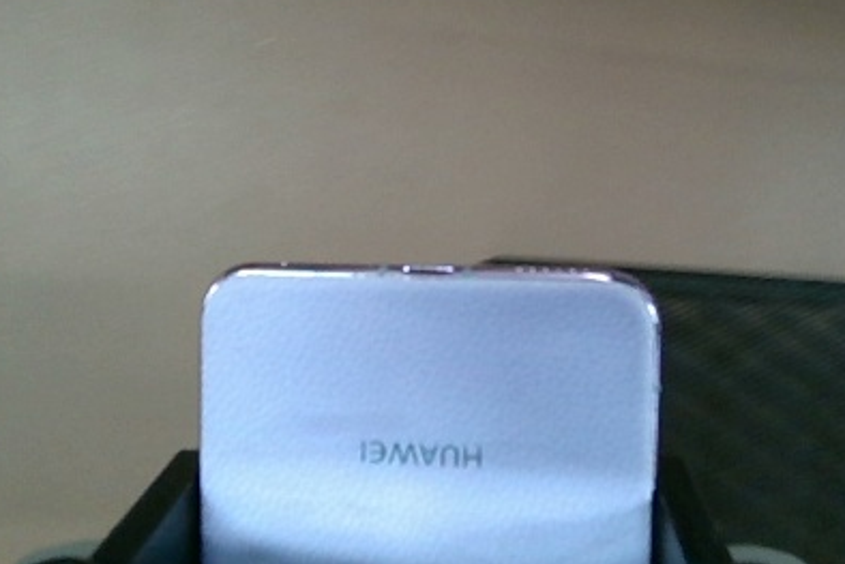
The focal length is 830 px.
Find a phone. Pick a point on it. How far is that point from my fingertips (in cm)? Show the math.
Where the fingertips would meet: at (437, 483), depth ≈ 16.4 cm
Phone: at (432, 436), depth ≈ 13.8 cm
Forward = object depth − fingertip depth = 13.8 − 16.4 = -2.6 cm
Right of the fingertips ≈ 0.1 cm
Down from the fingertips ≈ -1.7 cm
Straight-line distance = √(forward² + right² + down²) = √((-2.6)² + 0.1² + (-1.7)²) = 3.1 cm
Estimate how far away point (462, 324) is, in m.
0.14
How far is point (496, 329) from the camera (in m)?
0.14
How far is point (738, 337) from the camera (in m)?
0.36
